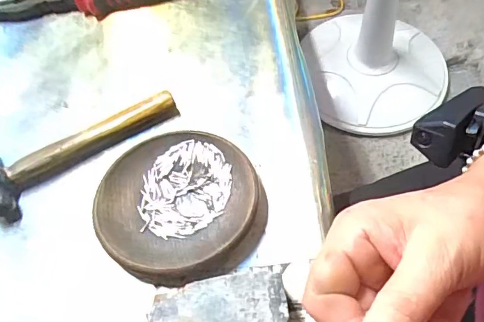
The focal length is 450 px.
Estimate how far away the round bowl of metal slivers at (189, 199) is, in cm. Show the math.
Opposite edges: (92, 208), (266, 208)
Physical size ≈ 12.6 cm
Apparent size = 266 - 92 = 174 px
Distance = focal length * physical size / apparent size = 450 * 12.6 / 174 = 32.6 cm
